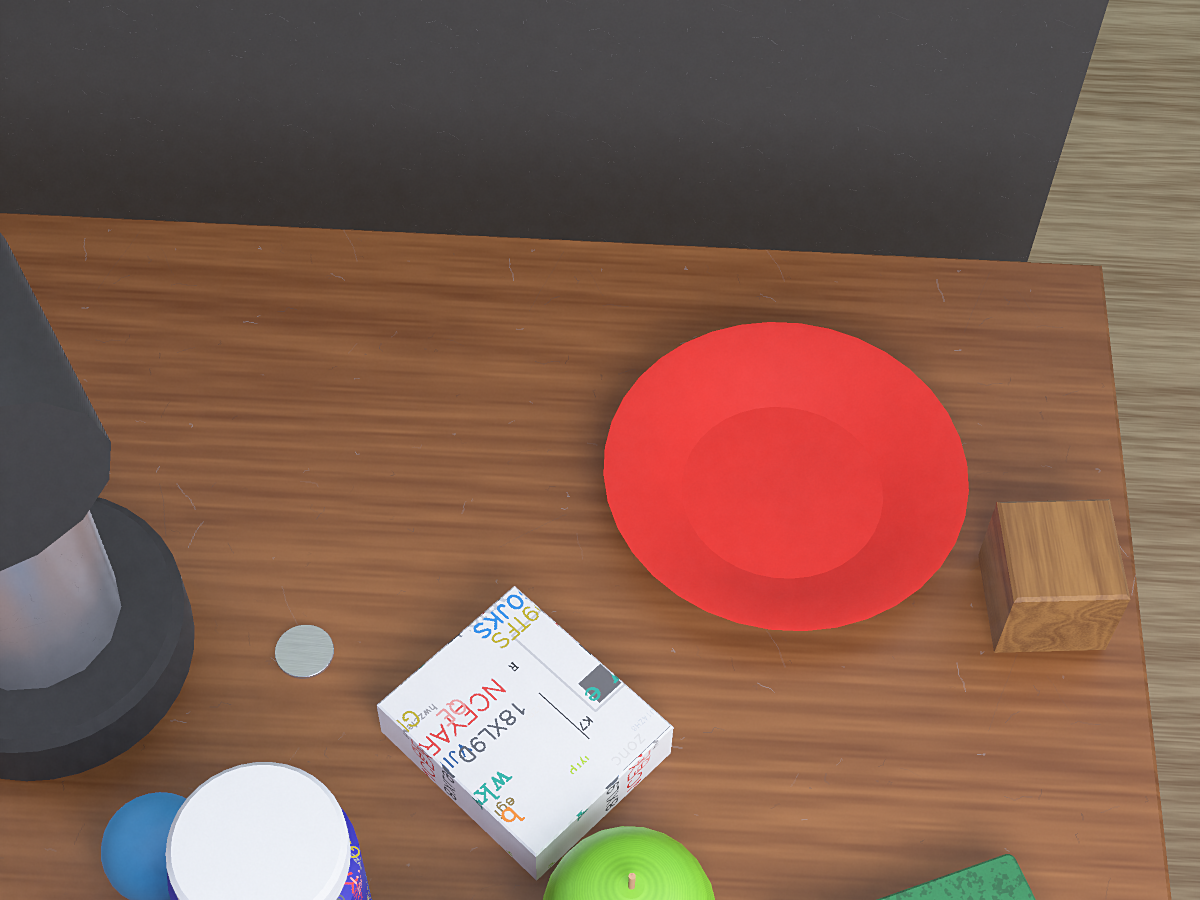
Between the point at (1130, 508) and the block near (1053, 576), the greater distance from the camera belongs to the point at (1130, 508).
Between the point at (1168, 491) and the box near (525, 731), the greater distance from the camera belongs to the point at (1168, 491).
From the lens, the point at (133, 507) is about eight hundred seventy millimetres away.
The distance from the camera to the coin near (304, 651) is eight hundred thirty-one millimetres.
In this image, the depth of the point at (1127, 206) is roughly one thousand eight hundred fourteen millimetres.
